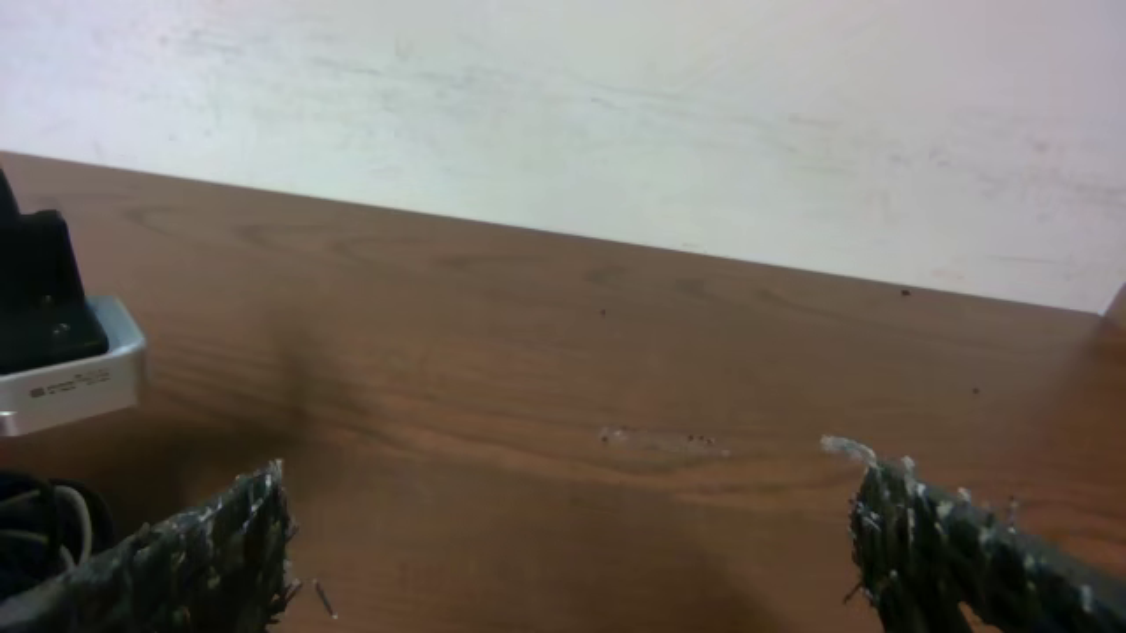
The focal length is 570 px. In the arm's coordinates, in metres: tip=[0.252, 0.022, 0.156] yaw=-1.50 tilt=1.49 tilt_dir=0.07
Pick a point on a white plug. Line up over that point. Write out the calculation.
White plug: pixel (67, 392)
Spot straight below the gripper: below the picture
Gap right in the picture ≈ -0.153 m
Gap up in the picture ≈ 0.078 m
Picture right, in the arm's axes = (cos(yaw), sin(yaw)) = (cos(-1.50), sin(-1.50)) = (0.071, -0.997)
Picture up, in the arm's axes = (-sin(yaw), cos(yaw)) = (0.997, 0.071)
Move = gap right × picture right + gap up × picture up = -0.153 × (0.071, -0.997) + 0.078 × (0.997, 0.071) = (0.067, 0.158) m
New position = tip + move = (0.252, 0.022) + (0.067, 0.158) = (0.319, 0.180) m
Distance to move = √(0.067² + 0.158²) = 0.172 m
Lined up before the move (within 0.02 m)? 0.172 ≥ 0.02, so no
